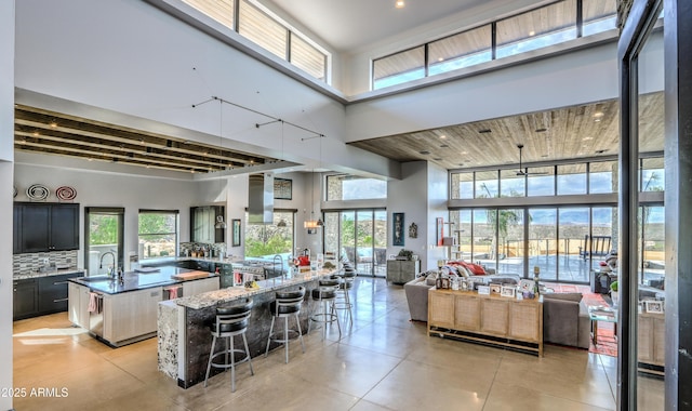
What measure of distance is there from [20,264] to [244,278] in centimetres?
465

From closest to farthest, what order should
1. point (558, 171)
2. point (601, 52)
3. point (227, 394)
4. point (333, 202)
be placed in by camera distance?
point (227, 394) < point (601, 52) < point (558, 171) < point (333, 202)

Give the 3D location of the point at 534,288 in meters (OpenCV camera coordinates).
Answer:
(3.02, 1.32, 5.37)

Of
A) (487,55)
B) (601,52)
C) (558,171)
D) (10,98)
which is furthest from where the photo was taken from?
(558,171)

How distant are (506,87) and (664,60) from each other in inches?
230

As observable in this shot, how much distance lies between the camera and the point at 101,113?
12.9 feet

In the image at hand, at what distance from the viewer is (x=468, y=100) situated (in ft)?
20.7

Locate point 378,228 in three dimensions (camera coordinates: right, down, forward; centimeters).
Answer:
(118, 83, 1202)

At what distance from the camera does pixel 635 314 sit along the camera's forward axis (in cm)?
118

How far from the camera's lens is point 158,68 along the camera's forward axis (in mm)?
4293

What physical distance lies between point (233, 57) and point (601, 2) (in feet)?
19.4

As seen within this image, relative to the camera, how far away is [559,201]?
34.5 feet

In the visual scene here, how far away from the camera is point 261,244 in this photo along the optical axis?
11.2 meters

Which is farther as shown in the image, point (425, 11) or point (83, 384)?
point (425, 11)

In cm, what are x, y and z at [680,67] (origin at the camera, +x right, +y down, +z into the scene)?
(68, -28, 68)

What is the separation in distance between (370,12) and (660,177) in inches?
259

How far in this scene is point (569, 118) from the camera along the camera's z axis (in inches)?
241

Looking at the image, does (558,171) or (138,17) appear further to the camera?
(558,171)

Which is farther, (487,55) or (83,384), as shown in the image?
(487,55)

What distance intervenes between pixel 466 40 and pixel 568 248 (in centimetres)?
763

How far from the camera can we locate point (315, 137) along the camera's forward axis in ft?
22.5

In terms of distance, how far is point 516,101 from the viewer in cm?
588

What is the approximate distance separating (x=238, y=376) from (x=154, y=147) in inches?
167
